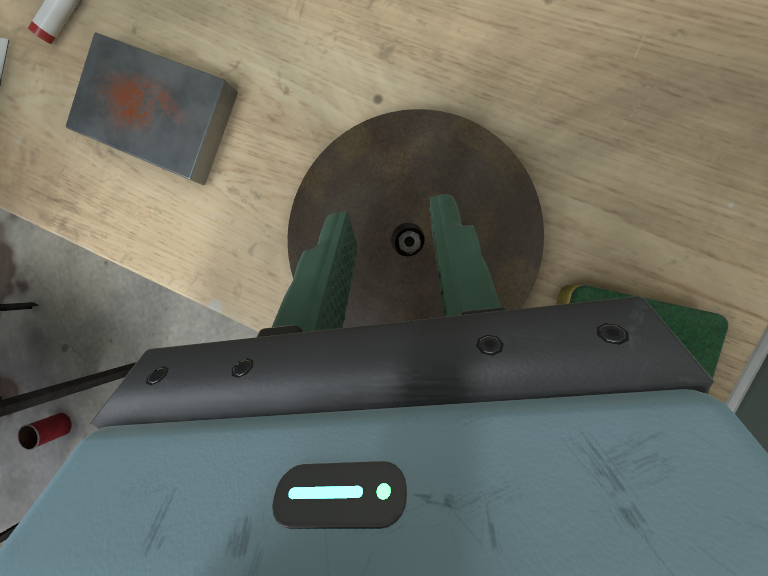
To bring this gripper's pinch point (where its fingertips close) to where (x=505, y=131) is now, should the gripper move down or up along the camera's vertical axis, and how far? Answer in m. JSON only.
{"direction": "up", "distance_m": 0.094}

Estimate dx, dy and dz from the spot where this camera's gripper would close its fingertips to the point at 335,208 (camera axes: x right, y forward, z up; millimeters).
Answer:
(-42, 104, 33)

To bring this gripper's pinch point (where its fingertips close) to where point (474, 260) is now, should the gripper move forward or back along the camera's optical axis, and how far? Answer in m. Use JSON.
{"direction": "back", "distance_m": 0.050}

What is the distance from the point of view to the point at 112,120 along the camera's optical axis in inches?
11.28

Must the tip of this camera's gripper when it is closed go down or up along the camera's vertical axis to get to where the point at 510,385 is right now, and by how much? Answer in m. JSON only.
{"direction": "down", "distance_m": 0.046}

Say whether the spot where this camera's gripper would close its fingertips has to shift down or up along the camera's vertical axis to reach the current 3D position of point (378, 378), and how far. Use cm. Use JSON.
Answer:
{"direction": "down", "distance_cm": 4.7}

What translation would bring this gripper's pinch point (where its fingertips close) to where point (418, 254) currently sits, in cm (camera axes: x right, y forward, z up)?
(2.3, 9.5, -0.5)

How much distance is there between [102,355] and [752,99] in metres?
1.899

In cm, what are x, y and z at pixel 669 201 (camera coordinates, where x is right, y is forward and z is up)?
(21.2, 23.8, 6.4)

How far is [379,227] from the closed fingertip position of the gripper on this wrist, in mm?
100

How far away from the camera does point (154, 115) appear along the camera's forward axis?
0.280 meters

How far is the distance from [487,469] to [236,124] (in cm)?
33.6

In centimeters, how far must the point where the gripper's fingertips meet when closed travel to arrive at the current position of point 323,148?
16.7

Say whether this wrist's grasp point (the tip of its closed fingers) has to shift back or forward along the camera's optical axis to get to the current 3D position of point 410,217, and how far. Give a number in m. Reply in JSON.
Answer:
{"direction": "forward", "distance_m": 0.095}

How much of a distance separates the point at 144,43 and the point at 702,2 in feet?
1.516

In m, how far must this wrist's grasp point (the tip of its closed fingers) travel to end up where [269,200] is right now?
0.181

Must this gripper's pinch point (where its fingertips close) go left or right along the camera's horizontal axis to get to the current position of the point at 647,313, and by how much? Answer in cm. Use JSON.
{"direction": "right", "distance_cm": 4.4}

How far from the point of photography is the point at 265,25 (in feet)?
0.928

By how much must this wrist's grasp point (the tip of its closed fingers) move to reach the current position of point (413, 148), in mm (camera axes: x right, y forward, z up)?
(19, 93, 75)

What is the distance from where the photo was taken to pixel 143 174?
30.7cm
